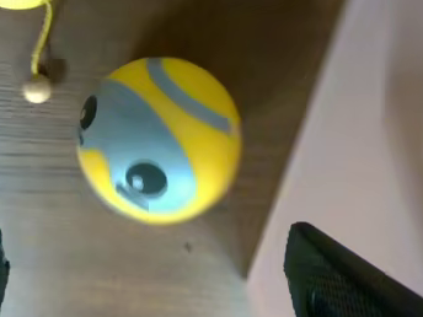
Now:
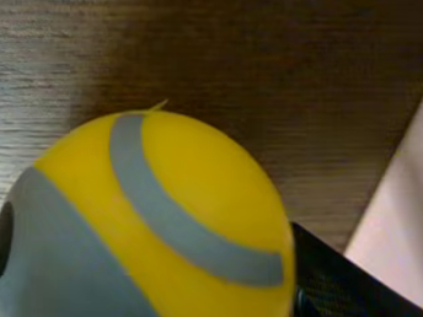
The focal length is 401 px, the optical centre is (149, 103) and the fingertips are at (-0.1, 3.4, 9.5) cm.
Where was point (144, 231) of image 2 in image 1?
[167, 100]
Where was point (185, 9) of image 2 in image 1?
[184, 12]
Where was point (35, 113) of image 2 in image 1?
[92, 68]
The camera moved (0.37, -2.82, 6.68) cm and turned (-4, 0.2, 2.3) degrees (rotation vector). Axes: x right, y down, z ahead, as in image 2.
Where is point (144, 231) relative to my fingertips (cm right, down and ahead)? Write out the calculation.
Match in image 1: (167, 100)
Lens distortion: small
With the camera's turn undone = (167, 100) rotated by (4, -0.2, -2.3) degrees = (165, 71)
Shift in y = 71 - 231 = -160 px
Pixels from centre = 71 - 103 = -32 px
Depth = (focal length * move down - pixels from centre * move ahead) / shift = (401 * (-2.82) - (-32) * 6.68) / (-160) = (-1130.82 - (-213.76)) / (-160) = -917.06 / (-160) = 5.7 cm
Right of the camera = (x - centre x) * depth / focal length = (144 - 149) * 5.7 / 401 = -0.1 cm
Down from the camera = (y - centre y) * depth / focal length = (231 - 103) * 5.7 / 401 = 1.8 cm
From the fingertips = (right, down, depth) - fingertips = (-0.1, 1.8, 5.7) - (-0.1, 3.4, 9.5) = (0.0, -1.6, -3.8) cm
Between the fingers? no
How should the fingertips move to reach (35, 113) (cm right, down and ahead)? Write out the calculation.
Match in image 1: (92, 68)
Lens distortion: small
With the camera's turn undone = (92, 68) rotated by (4, -0.2, -2.3) degrees = (88, 42)
Shift in y = 42 - 113 = -71 px
Pixels from centre = 42 - 103 = -61 px
Depth = (focal length * move down - pixels from centre * move ahead) / shift = (401 * (-2.82) - (-61) * 6.68) / (-71) = (-1130.82 - (-407.48)) / (-71) = -723.34 / (-71) = 10.2 cm
Right of the camera = (x - centre x) * depth / focal length = (35 - 149) * 10.2 / 401 = -2.9 cm
Down from the camera = (y - centre y) * depth / focal length = (113 - 103) * 10.2 / 401 = 0.3 cm
From the fingertips = (right, down, depth) - fingertips = (-2.9, 0.3, 10.2) - (-0.1, 3.4, 9.5) = (-2.8, -3.1, 0.7) cm
Between the fingers? no
